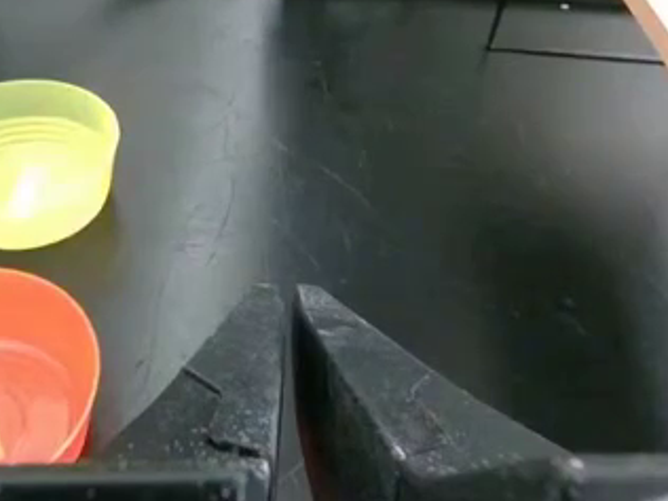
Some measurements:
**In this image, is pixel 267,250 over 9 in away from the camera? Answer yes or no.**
Yes.

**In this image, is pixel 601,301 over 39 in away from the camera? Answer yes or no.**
No.

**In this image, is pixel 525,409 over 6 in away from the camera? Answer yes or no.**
Yes.

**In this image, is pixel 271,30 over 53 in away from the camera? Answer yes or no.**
No.

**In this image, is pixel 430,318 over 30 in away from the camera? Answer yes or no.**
No.

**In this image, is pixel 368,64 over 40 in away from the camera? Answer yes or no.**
No.

